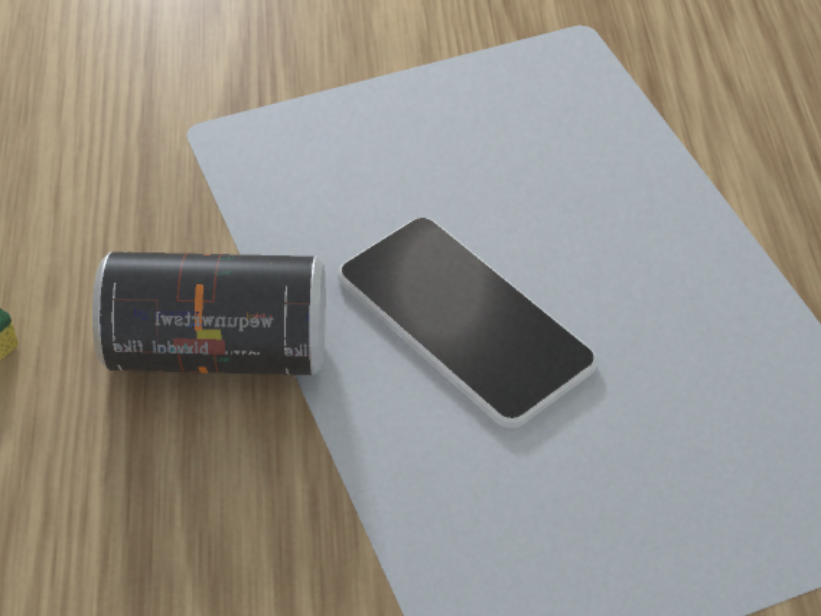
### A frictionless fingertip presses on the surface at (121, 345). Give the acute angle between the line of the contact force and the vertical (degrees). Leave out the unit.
74

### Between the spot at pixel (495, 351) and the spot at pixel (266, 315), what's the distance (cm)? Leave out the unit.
13.7

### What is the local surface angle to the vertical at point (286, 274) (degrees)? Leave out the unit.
88

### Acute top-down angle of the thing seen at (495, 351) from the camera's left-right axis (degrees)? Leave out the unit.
49

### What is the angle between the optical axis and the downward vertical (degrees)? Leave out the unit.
41

